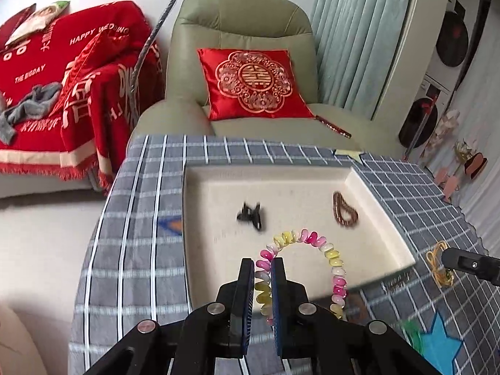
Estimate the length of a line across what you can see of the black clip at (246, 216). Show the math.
Actual size ≈ 3.0 cm
Opposite edges: (237, 216), (260, 217)
Size in pixels = √((260 - 237)² + (217 - 216)²) = 23 px
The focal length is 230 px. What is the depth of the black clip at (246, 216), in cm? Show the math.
Distance = focal length × actual size / size in pixels = 230 × 3.0 / 23 = 30.0 cm
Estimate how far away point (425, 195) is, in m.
0.46
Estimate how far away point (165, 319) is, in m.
0.19
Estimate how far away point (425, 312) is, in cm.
23.0
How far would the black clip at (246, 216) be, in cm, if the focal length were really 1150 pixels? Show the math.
Distance = focal length × actual size / size in pixels = 1150 × 3.0 / 23 = 150.0 cm
